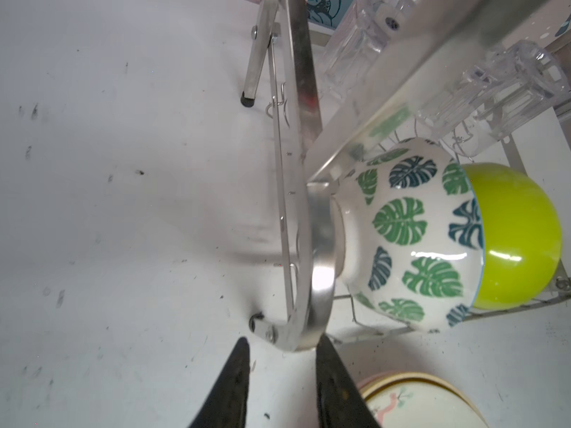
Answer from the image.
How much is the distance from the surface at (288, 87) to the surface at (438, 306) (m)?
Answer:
0.130 meters.
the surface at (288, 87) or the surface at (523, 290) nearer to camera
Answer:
The surface at (288, 87).
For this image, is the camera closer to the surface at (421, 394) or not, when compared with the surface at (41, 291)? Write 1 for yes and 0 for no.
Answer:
0
